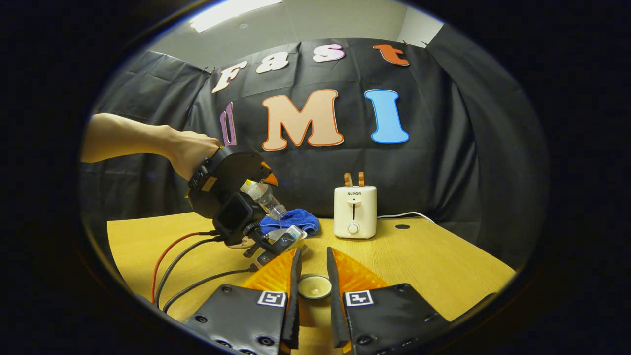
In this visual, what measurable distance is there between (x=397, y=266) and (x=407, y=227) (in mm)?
299

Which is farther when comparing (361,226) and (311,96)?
(311,96)

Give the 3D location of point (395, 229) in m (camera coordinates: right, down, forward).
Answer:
(0.279, 0.189, 0.476)

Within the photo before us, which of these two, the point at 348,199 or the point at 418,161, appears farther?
the point at 418,161

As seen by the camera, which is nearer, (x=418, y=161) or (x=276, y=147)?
(x=418, y=161)

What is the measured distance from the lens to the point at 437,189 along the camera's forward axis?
0.532 metres

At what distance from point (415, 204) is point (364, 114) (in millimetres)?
500

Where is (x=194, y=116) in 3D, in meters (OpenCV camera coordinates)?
(-0.906, -0.559, 0.803)

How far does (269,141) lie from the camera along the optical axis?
70.8 centimetres

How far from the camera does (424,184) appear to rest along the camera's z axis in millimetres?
548

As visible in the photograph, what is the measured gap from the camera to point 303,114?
2.182 ft

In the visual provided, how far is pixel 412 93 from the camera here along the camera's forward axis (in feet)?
1.720

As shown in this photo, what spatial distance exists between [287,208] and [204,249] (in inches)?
19.34

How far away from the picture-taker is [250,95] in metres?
0.753

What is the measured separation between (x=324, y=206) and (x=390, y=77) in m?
0.809

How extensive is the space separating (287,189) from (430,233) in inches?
25.01

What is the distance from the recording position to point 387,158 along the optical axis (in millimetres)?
590

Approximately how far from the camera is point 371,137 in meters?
0.601

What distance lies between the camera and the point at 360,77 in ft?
1.937

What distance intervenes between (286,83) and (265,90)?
13.5cm

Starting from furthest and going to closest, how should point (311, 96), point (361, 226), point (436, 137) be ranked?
point (311, 96), point (436, 137), point (361, 226)

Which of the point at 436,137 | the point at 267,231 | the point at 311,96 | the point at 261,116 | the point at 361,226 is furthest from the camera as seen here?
the point at 261,116

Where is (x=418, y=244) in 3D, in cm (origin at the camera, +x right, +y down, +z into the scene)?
(27.6, 19.0, 31.9)
